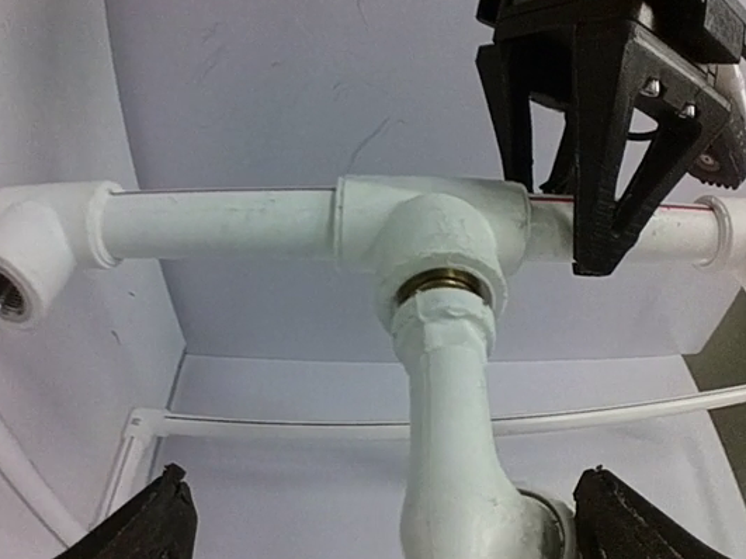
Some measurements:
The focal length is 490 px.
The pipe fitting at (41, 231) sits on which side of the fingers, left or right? left
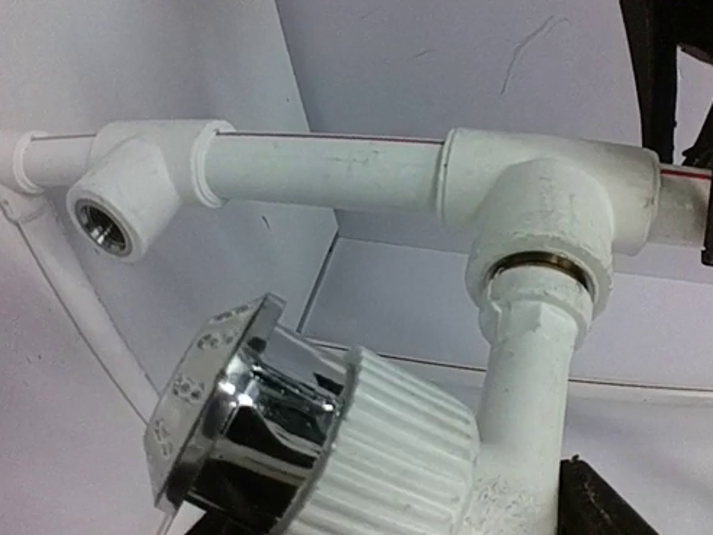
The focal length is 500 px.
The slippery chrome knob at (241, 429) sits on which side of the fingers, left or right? left
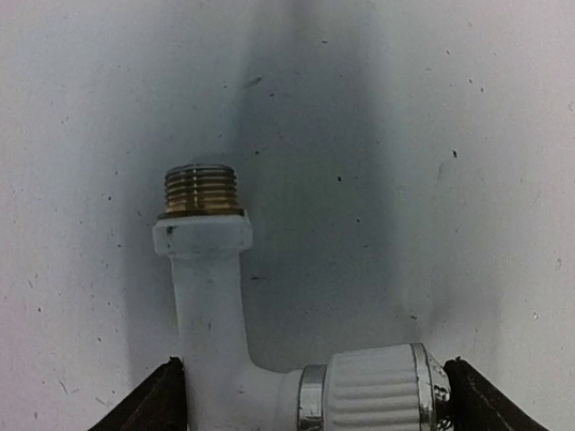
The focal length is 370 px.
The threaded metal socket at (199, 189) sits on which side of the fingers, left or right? left
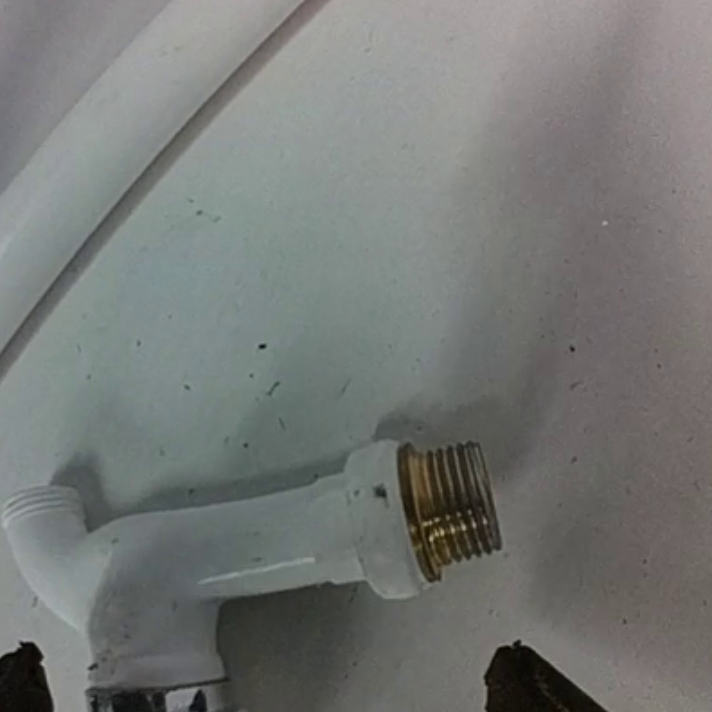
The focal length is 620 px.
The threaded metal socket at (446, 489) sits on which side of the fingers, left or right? right
